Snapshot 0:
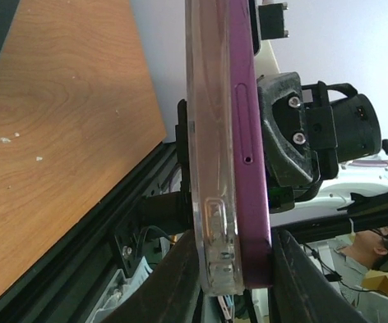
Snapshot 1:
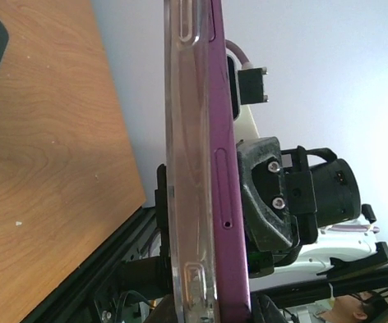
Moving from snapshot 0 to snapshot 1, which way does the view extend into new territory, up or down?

Up.

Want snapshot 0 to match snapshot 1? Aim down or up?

Up.

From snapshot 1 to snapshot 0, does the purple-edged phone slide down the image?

No.

